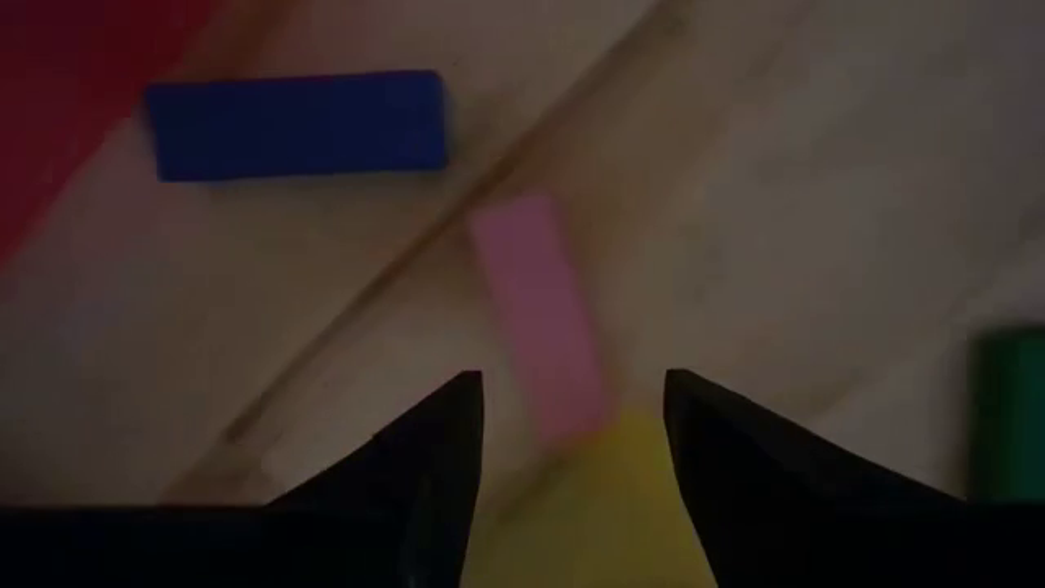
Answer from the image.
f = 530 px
- Tearing strips off a print of this image starting at its top, which of the blue block at (338, 123) or the small pink block at (542, 312) is torn away first?
- The blue block
- Compared with the small pink block at (542, 312), does the blue block at (338, 123) have more room between it and the photo's bottom edge?
- Yes
- From the camera's angle, does the blue block at (338, 123) head right if it's pushed at the small pink block at (542, 312)?
- Yes
- After a horizontal flip of the picture, which one should I tell a viewer is the rightmost, the small pink block at (542, 312) or the blue block at (338, 123)?
- The blue block
